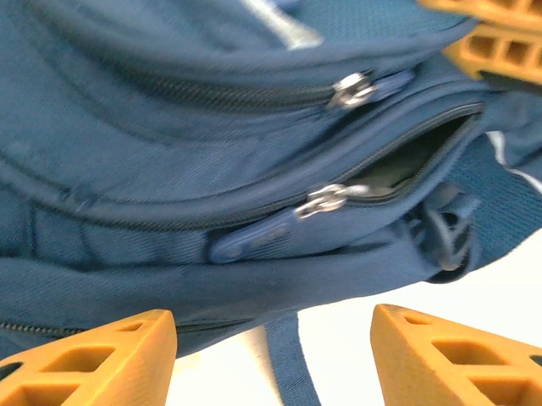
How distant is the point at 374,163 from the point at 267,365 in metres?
0.159

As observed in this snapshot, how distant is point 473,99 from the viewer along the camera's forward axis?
0.425ft

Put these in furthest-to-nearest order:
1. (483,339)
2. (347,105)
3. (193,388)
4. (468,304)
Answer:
(468,304) → (193,388) → (347,105) → (483,339)

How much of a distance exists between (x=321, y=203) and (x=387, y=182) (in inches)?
1.22

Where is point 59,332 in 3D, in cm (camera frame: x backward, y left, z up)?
(-11.7, 7.5, -4.7)

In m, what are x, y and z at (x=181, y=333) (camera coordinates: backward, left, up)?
(-0.134, 0.035, -0.054)

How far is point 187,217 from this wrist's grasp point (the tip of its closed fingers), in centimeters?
4.2

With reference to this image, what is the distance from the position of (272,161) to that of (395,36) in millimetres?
54

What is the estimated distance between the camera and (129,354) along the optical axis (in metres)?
0.067

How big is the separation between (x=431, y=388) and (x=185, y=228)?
0.082m

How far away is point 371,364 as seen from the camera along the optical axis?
0.766 feet

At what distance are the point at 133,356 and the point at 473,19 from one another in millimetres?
145

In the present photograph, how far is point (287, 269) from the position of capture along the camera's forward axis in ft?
0.421

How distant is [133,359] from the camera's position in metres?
0.069

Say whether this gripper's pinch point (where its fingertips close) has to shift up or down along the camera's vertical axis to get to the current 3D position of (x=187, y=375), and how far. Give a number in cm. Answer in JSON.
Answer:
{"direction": "down", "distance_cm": 7.5}

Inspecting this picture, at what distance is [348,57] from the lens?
95mm

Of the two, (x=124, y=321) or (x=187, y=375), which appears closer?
(x=124, y=321)

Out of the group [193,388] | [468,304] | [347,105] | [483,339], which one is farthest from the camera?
[468,304]

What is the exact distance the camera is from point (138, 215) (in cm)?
10.7

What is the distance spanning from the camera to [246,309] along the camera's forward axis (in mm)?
129

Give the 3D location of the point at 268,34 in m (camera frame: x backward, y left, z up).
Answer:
(-0.090, 0.000, 0.046)

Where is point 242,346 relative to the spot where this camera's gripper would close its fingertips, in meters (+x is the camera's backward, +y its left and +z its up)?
(-0.125, 0.017, -0.063)

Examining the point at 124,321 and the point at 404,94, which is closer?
the point at 124,321

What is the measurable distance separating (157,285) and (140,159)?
45mm

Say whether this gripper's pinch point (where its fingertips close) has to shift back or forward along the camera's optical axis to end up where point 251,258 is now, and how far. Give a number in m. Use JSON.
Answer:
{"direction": "forward", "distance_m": 0.032}

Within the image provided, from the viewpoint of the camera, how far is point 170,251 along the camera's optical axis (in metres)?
0.116

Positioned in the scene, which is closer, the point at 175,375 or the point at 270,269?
the point at 270,269
